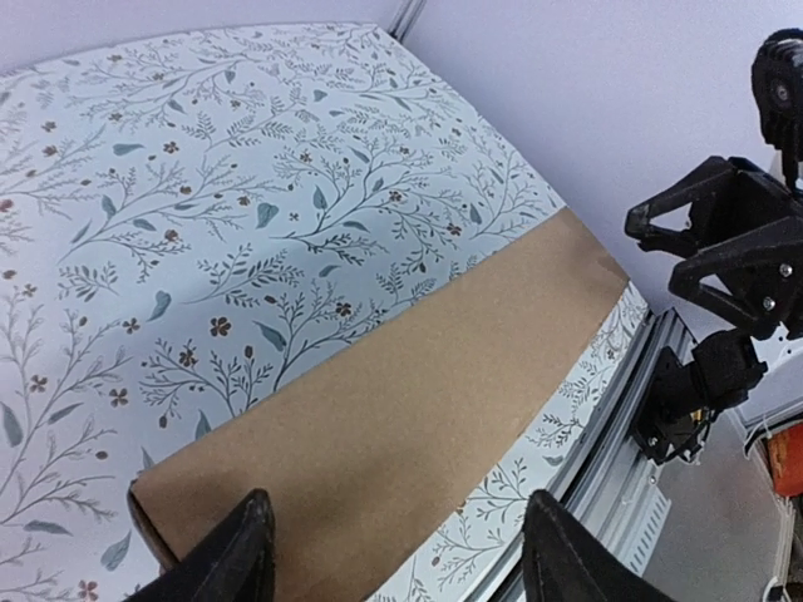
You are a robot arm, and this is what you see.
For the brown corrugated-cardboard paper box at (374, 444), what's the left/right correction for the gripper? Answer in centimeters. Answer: left: 0.7cm
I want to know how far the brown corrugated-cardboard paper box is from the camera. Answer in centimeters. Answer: 11.8cm
